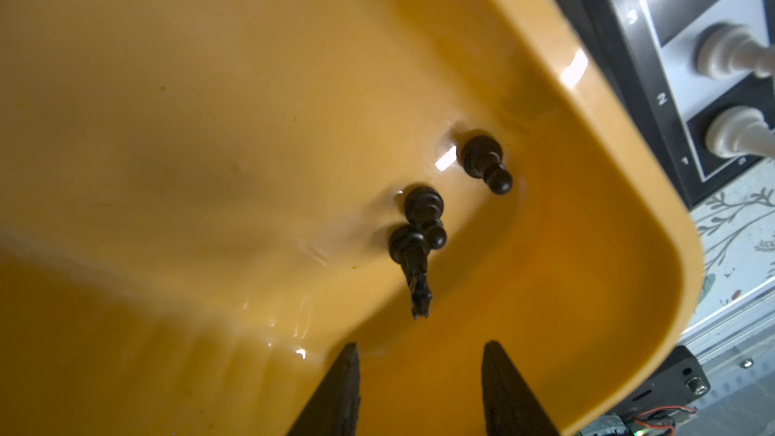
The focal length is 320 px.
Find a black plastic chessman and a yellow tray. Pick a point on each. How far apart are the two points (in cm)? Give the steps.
Black plastic chessman: pixel (483, 155), depth ≈ 11.4 cm
Yellow tray: pixel (237, 65), depth ≈ 9.4 cm
Offset in the image plane ≈ 8.1 cm
Depth offset = 11.4 − 9.4 = 2.0 cm
Distance = √(offset in the image plane² + depth offset²) = √(8.1² + 2.0²) = 8.3 cm
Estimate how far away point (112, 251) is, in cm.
11.5
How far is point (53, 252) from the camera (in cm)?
11.0
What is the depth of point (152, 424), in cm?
10.7
